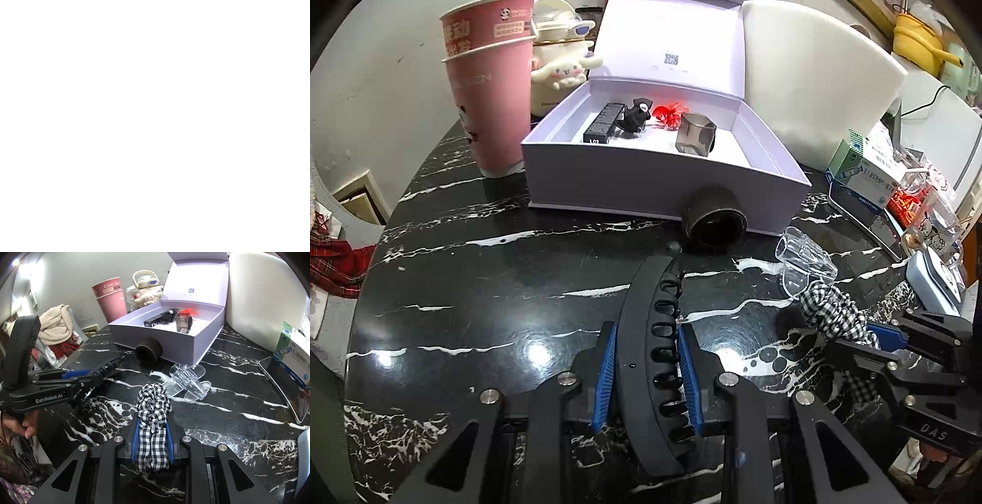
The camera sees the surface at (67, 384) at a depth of 11.0 centimeters.
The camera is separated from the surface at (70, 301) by 72.4 centimeters.
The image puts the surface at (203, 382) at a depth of 16.1 centimeters.
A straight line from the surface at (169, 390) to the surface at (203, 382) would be 5.0 centimeters long.
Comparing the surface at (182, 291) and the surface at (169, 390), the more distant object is the surface at (182, 291).
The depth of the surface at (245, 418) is 11.1 centimeters.
